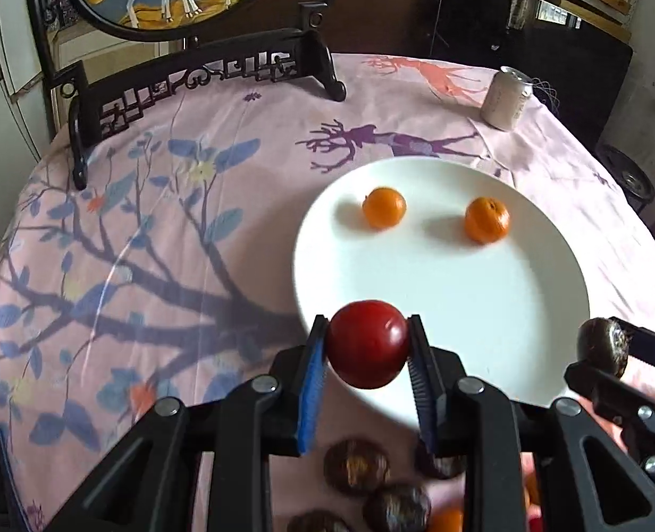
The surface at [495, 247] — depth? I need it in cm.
27.7 centimetres

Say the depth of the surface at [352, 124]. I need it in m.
0.380 metres

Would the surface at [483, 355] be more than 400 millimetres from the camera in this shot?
Nope

